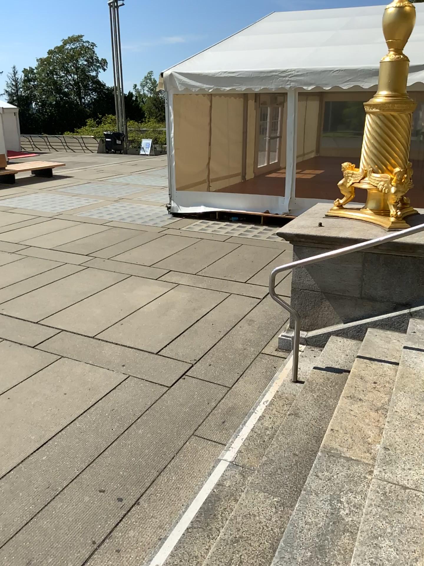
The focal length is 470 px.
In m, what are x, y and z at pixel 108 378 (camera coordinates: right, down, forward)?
(-0.86, 0.85, 3.94)

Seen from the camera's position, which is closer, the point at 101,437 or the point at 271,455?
the point at 271,455

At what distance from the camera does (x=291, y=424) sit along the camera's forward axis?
2.91 meters

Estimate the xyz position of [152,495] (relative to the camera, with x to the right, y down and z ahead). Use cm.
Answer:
(-34, 126, 272)

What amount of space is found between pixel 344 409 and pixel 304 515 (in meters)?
0.95

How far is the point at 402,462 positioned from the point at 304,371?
5.12 feet

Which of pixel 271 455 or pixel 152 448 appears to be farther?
pixel 152 448

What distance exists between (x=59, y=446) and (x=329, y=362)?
206cm

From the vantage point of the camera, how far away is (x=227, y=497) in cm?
252

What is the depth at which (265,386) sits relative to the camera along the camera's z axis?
3.74 meters

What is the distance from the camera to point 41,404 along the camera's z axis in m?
3.55

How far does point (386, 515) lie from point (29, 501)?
6.36ft

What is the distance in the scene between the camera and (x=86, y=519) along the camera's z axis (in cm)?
256

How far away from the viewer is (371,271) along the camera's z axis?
387cm

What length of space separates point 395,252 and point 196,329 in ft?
6.64

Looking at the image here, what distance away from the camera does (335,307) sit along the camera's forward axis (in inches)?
161

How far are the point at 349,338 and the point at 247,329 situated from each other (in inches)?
43.4

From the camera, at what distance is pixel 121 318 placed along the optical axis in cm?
491

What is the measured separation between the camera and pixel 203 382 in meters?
3.86

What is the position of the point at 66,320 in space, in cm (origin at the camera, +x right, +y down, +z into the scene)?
(-150, 45, 487)
